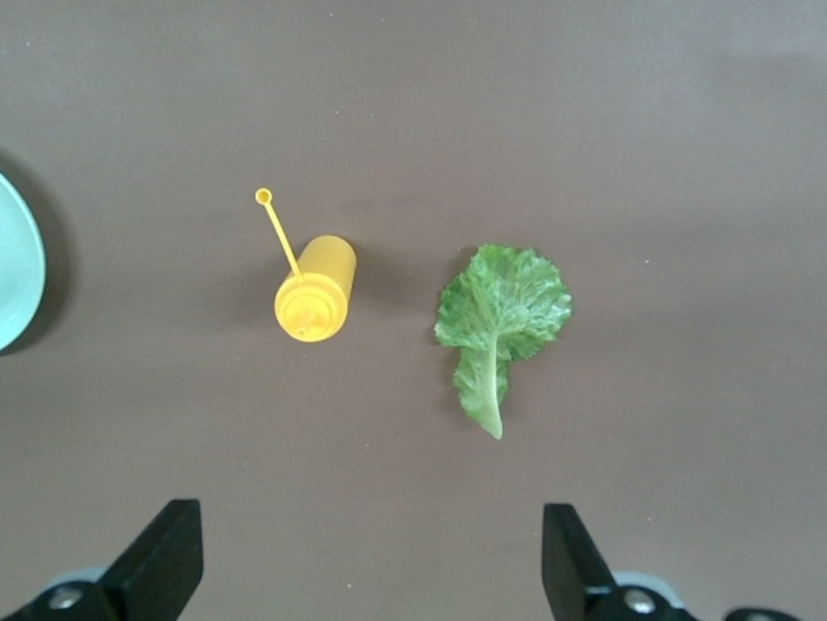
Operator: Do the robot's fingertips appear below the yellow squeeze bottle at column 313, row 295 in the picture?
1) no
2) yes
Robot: 2) yes
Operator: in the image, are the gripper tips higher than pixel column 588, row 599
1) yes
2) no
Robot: 1) yes
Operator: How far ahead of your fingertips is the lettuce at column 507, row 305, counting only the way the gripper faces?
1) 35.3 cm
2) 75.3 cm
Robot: 1) 35.3 cm
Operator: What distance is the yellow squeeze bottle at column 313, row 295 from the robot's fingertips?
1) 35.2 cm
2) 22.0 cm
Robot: 2) 22.0 cm
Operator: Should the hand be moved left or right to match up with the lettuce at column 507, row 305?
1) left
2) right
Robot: 2) right
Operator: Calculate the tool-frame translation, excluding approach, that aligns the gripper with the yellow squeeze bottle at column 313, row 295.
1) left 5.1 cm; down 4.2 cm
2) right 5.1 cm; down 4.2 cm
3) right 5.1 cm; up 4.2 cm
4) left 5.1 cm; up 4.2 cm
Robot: 4) left 5.1 cm; up 4.2 cm
